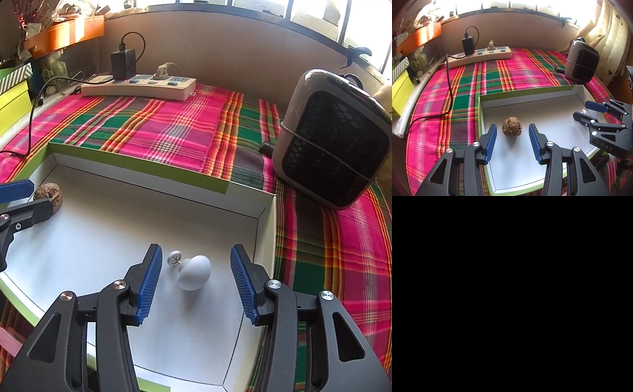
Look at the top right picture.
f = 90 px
### The walnut at (512,127): how wide (millimeters)? Answer in a sentence.
Edge to edge, the walnut at (512,127) spans 28 mm.

### Which is nearer to us in this shot, the walnut at (512,127) or the shallow white box at (542,98)? Answer in a sentence.
The nearer to the camera, of the walnut at (512,127) and the shallow white box at (542,98), is the walnut.

